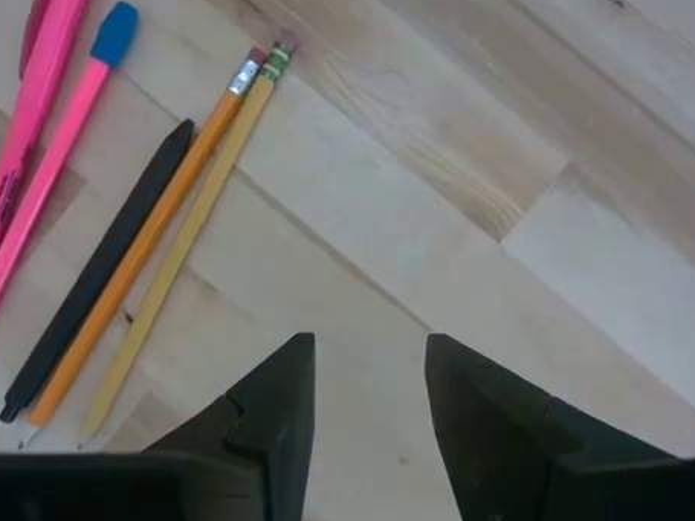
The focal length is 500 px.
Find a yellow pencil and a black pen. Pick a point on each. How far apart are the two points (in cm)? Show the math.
Yellow pencil: at (278, 60), depth ≈ 19.8 cm
Black pen: at (126, 226), depth ≈ 20.0 cm
Difference across the image ≈ 9.1 cm
Depth difference = 20.0 - 19.8 = 0.2 cm
Straight-line distance = sqrt(difference across the image^2 + depth difference^2) = sqrt(9.1^2 + 0.2^2) = 9.1 cm
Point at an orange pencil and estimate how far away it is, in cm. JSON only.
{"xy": [165, 208], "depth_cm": 20.0}
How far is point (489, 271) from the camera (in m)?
0.202
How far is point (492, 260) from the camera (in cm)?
20.2
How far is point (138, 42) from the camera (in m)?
0.200
